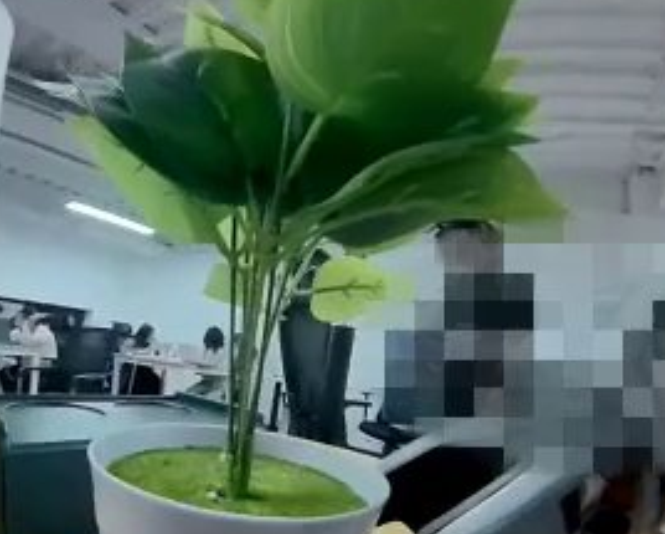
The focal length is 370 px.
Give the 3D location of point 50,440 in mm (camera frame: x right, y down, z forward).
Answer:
(-150, 85, 149)

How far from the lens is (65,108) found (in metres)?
2.60

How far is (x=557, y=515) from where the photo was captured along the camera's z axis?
113 millimetres

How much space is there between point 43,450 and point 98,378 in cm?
247.8

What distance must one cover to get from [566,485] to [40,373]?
12.020 feet

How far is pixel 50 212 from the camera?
4.49 meters

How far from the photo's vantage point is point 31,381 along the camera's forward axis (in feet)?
8.43

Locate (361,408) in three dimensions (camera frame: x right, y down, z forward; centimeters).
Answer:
(32.3, 136.1, 358.8)

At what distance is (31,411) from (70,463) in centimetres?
9.6

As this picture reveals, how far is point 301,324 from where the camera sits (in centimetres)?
135.2

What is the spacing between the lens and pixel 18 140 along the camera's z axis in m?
2.91

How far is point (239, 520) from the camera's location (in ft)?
0.26

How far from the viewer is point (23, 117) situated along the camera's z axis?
100.72 inches

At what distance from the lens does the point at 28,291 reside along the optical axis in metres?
4.16

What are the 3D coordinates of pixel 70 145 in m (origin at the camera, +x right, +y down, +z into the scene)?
(-2.300, -1.302, 3.088)
